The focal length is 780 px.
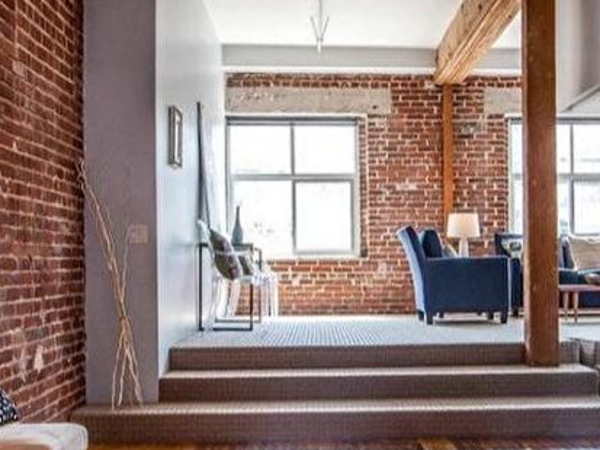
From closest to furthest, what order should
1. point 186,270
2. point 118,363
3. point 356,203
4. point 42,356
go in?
point 42,356 → point 118,363 → point 186,270 → point 356,203

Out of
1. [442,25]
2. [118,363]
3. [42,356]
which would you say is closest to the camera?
[42,356]

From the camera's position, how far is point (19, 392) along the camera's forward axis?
13.1ft

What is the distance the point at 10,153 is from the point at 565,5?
14.0 ft

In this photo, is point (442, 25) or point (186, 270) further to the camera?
point (442, 25)

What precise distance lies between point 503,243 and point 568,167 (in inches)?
64.0

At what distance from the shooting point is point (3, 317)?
3.79m

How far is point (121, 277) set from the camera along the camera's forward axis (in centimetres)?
514

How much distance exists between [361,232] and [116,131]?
5110mm

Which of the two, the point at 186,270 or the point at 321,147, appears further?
the point at 321,147

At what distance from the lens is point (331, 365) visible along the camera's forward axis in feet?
18.6

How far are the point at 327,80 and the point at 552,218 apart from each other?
4838mm

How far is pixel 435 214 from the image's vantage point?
984 centimetres

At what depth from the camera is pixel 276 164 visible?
32.6 feet

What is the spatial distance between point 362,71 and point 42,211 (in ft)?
19.1

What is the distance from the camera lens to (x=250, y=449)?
4.65m

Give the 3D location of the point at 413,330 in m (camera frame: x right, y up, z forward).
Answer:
(1.01, -0.95, 6.97)

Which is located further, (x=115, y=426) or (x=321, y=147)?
(x=321, y=147)

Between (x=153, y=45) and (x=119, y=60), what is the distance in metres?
0.24

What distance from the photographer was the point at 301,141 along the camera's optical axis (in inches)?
393

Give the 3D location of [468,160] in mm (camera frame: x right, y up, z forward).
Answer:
(2118, 809, 9912)

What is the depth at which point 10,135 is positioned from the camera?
12.9ft

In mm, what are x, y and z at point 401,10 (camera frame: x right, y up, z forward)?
(1002, 2118, 7832)
